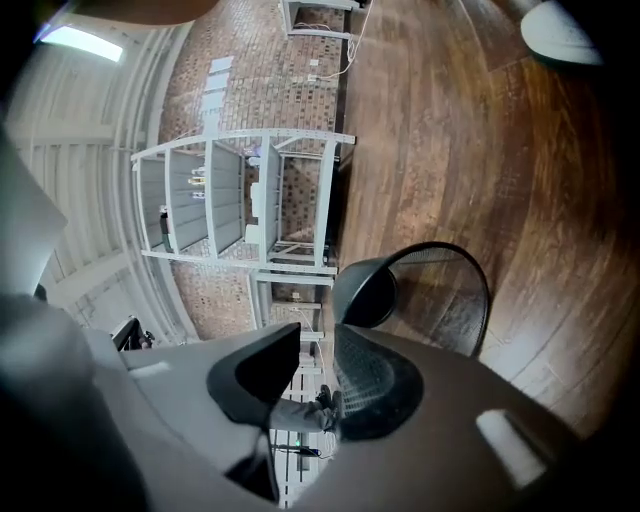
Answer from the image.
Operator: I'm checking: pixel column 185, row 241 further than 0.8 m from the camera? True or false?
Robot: True
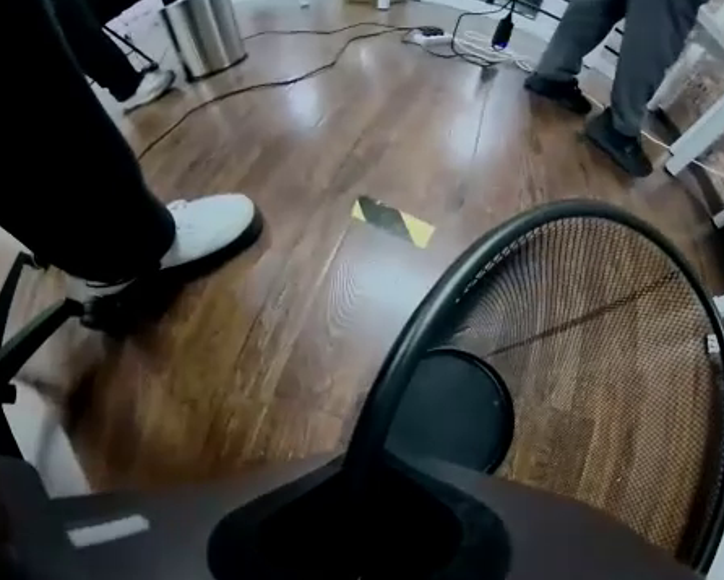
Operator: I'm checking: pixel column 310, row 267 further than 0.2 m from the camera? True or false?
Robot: True
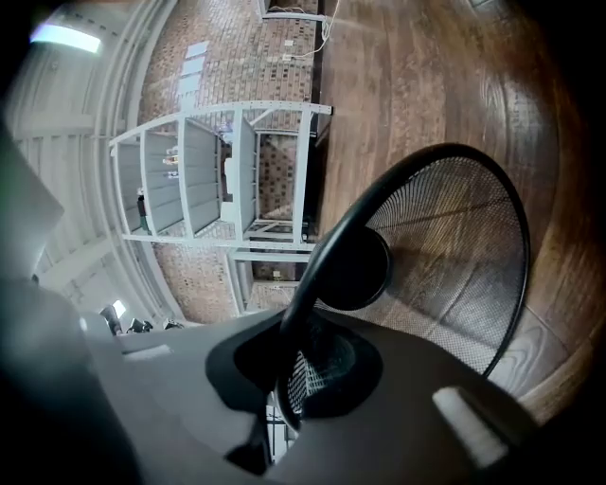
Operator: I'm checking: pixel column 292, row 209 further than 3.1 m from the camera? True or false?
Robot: False
